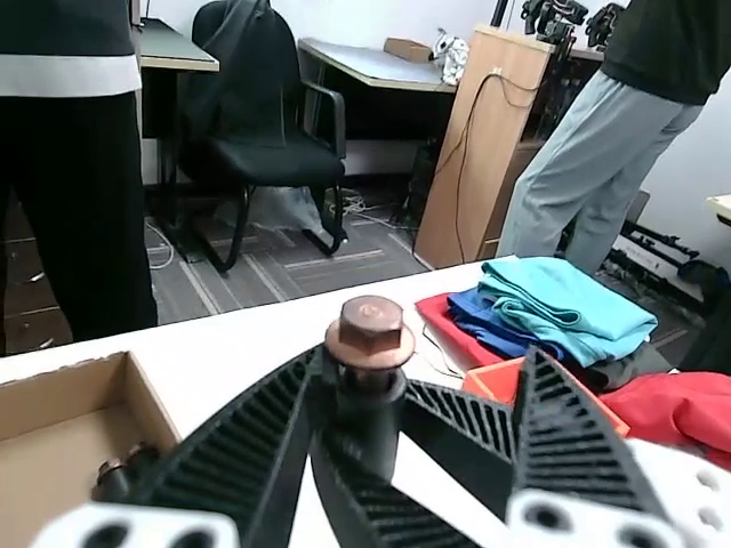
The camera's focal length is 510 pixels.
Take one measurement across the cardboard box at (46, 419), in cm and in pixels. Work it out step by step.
Real span ~ 9.0 cm
Edges: (19, 380), (92, 487)
Span in the image = sqrt((92 - 19)**2 + (487 - 380)**2) = 130 px
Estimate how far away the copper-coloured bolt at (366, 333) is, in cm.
13.0
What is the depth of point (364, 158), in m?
2.835
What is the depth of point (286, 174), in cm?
188.0
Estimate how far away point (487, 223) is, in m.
2.168
